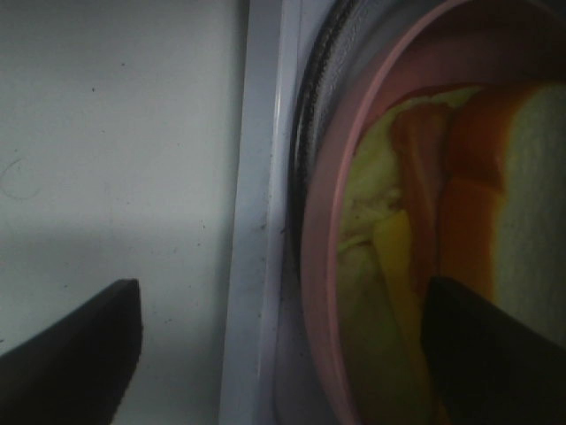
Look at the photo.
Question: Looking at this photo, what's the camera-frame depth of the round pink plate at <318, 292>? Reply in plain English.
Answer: Looks like 13.6 cm.

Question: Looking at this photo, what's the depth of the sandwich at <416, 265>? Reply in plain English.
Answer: Looks like 16.1 cm.

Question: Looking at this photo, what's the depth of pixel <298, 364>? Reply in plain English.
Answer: Looks like 17.5 cm.

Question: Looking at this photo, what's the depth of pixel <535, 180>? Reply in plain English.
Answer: Looks like 15.6 cm.

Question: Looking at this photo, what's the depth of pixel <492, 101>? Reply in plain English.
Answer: Looks like 16.1 cm.

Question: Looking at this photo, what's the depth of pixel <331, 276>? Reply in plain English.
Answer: Looks like 13.0 cm.

